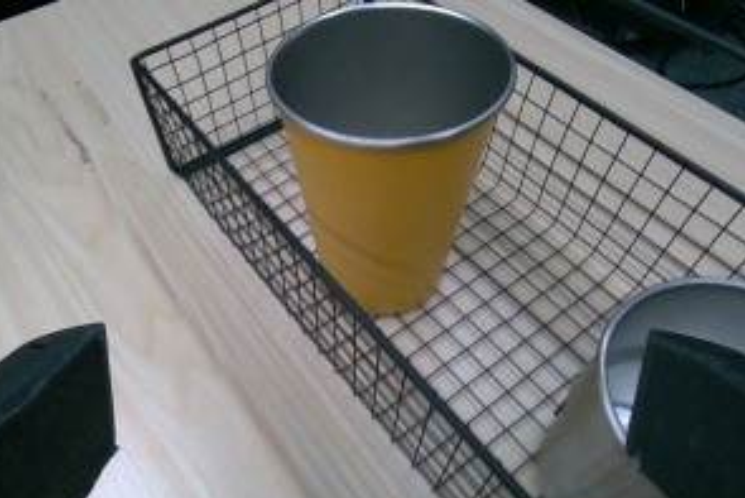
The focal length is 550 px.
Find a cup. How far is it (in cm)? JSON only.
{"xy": [392, 74], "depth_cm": 23.0}
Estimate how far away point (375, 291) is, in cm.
24.6
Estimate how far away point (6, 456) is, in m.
0.06
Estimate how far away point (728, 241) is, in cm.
27.9
